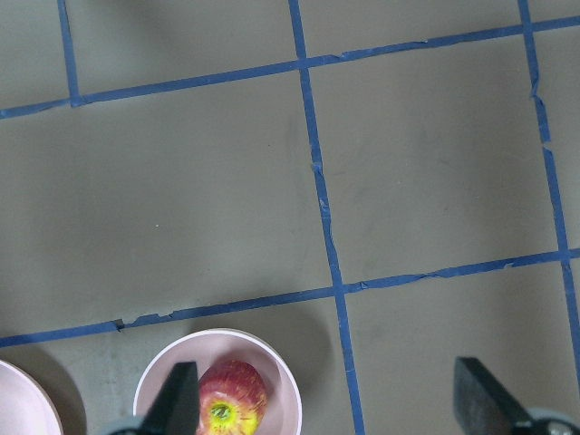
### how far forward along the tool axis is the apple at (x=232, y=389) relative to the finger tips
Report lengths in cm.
22

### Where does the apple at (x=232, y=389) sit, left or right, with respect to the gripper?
left

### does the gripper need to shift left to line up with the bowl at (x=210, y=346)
Yes.

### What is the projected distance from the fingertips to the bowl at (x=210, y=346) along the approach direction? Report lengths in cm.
27

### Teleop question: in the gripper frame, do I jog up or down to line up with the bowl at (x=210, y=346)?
down

